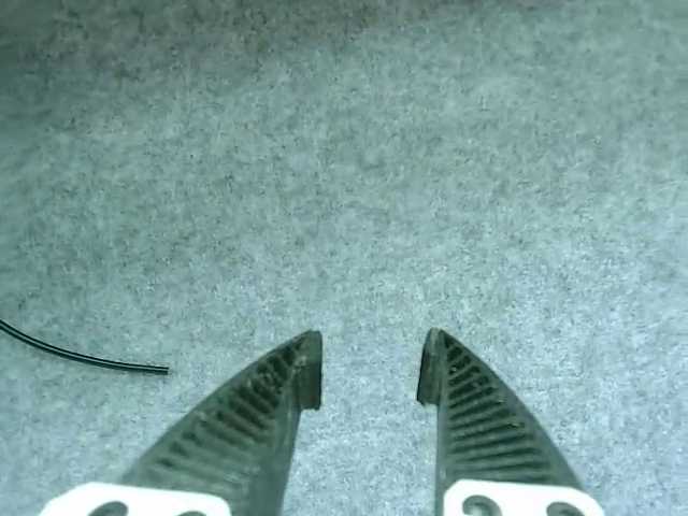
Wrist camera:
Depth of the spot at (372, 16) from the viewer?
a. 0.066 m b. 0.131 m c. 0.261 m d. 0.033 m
c.
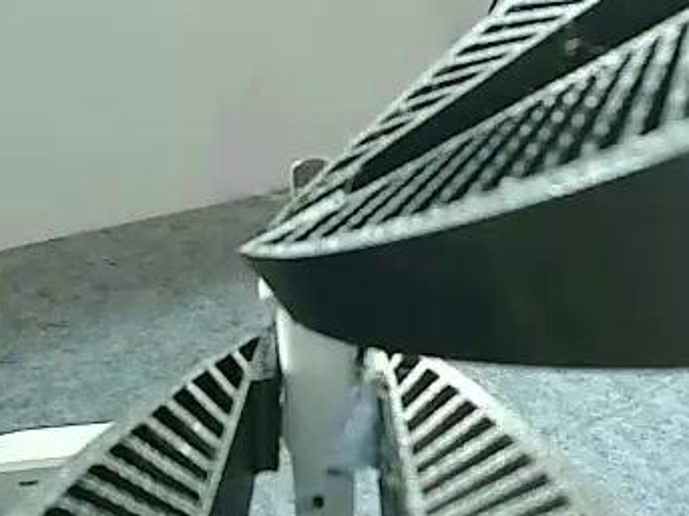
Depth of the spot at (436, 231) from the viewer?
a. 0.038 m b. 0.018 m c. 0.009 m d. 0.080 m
d.
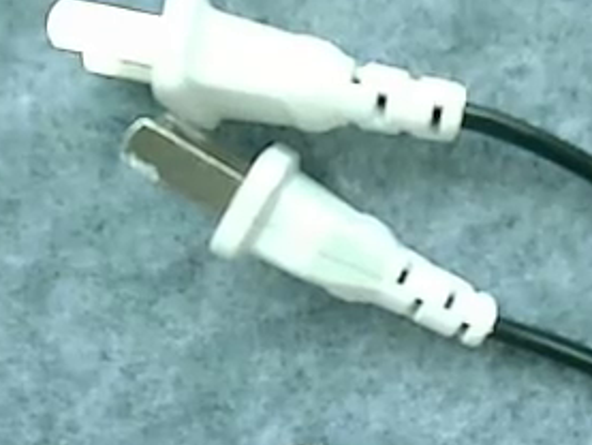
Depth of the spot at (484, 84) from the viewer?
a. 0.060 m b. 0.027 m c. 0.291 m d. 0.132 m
d.
